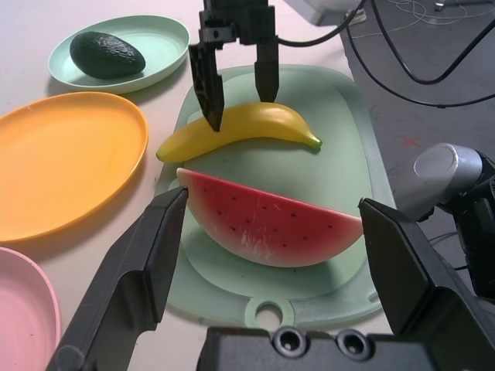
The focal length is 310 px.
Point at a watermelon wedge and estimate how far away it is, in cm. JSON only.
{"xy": [272, 229], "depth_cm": 19.3}
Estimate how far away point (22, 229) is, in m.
0.250
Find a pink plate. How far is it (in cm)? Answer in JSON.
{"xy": [29, 314], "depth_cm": 21.0}
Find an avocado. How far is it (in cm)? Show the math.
Pixel: (100, 54)
Opposite edges: (102, 78), (112, 35)
Size in the image = sqrt((112 - 102)^2 + (78 - 35)^2) = 44 px
Real size: about 5.3 cm
Depth = focal length * real size / size in the image = 310 * 5.3 / 44 = 37.3 cm
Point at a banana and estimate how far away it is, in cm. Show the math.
Pixel: (250, 120)
Opposite edges: (168, 137), (306, 123)
Size in the image = sqrt((306 - 168)^2 + (137 - 123)^2) = 139 px
Real size: about 12.6 cm
Depth = focal length * real size / size in the image = 310 * 12.6 / 139 = 28.1 cm
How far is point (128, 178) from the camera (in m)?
0.255
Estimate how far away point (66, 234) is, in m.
0.252
